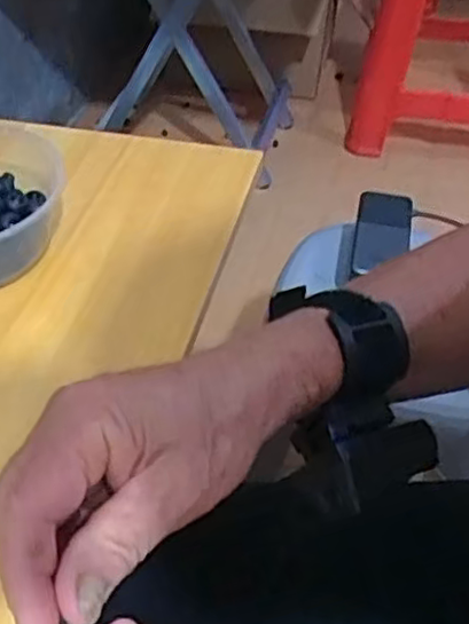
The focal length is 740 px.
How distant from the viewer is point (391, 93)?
55.56 inches

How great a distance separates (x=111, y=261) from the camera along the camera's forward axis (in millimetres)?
498

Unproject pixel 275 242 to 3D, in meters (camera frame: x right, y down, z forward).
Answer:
(0.073, -0.128, 1.374)

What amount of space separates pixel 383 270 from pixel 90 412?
0.565ft

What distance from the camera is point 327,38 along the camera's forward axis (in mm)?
1557

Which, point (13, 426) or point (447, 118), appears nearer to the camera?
point (13, 426)

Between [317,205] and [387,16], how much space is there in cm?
34.5

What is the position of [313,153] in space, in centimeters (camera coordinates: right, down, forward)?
(15.2, -31.0, 147.7)

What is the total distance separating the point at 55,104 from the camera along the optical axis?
1495mm

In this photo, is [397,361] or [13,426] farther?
[13,426]

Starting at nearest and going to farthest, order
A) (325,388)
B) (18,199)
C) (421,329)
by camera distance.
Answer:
(325,388) → (421,329) → (18,199)

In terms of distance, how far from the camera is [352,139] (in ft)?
4.776

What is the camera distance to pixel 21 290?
0.469 m

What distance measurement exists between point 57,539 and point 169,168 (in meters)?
0.380

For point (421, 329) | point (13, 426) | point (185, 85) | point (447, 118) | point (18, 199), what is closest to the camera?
point (421, 329)

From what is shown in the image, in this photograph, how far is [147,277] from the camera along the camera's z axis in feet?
1.615

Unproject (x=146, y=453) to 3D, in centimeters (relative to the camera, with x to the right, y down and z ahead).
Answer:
(-3.0, 4.9, 25.0)

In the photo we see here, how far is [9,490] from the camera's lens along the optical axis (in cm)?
24.3

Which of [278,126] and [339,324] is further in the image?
[278,126]

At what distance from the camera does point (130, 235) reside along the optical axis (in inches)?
20.51

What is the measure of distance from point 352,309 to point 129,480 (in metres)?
0.126

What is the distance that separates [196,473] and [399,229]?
1.825 ft

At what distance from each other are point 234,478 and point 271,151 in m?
1.283
